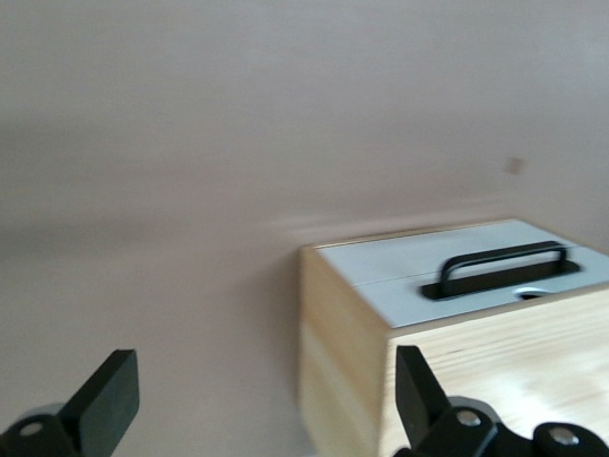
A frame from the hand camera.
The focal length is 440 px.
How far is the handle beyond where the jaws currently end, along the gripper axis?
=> 0.289 metres.
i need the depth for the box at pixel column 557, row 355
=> 0.429 metres.
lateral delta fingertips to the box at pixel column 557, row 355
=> 0.268 metres right.
